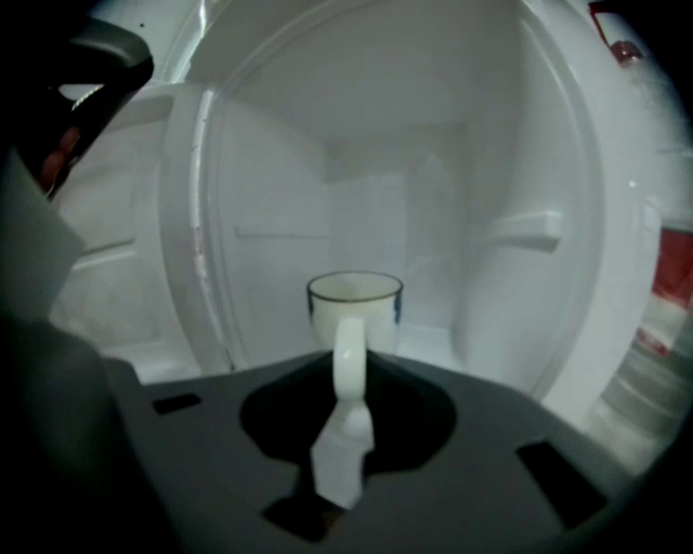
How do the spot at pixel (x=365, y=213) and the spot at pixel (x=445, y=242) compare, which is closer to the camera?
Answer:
spot at pixel (x=445, y=242)
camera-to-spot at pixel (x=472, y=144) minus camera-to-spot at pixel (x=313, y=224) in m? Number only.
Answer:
-0.099
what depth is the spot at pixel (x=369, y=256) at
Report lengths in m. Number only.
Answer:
0.235
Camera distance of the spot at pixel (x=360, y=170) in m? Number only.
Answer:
0.208
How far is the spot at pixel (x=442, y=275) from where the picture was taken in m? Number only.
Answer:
0.193
